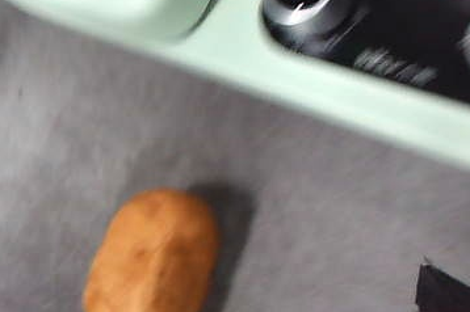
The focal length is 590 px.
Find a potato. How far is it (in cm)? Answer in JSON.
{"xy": [152, 265], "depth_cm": 27.2}
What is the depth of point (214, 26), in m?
0.277
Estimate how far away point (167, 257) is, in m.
0.273
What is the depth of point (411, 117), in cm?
22.6
